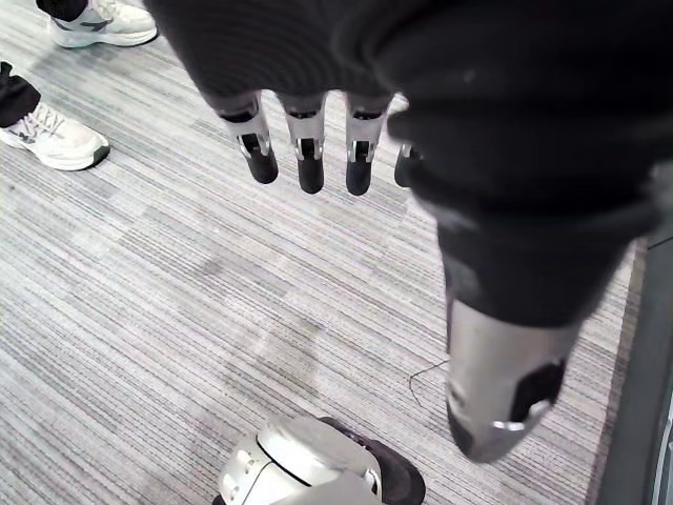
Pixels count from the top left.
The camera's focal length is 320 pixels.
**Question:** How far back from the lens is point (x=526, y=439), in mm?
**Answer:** About 516mm.

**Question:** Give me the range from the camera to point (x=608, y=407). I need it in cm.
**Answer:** About 53.7cm.

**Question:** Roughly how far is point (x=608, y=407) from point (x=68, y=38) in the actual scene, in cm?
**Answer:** About 146.0cm.

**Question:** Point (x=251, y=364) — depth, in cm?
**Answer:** About 54.5cm.

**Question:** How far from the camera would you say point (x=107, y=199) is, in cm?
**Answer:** About 66.0cm.

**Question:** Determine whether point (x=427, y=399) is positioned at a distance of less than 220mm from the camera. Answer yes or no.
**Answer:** No.

